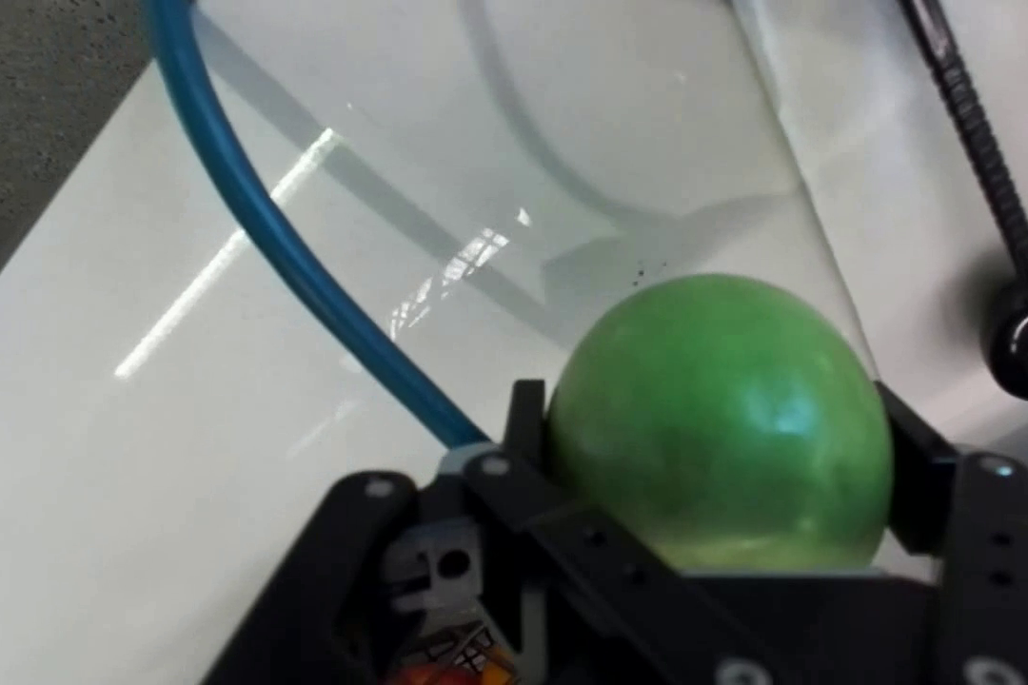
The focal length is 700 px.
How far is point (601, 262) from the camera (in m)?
0.199
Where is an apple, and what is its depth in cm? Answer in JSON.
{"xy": [721, 424], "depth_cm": 12.1}
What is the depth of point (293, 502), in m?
0.253
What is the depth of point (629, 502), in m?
0.126
